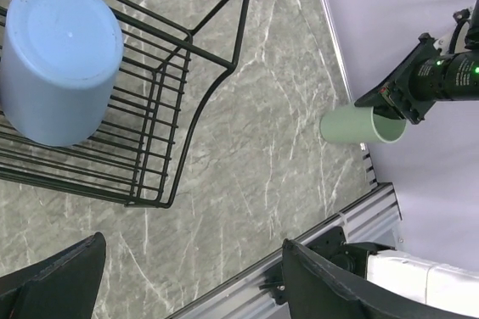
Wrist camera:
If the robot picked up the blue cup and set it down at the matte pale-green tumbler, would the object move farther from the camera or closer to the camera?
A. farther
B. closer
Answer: A. farther
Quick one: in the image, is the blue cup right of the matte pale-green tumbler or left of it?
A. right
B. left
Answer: B. left
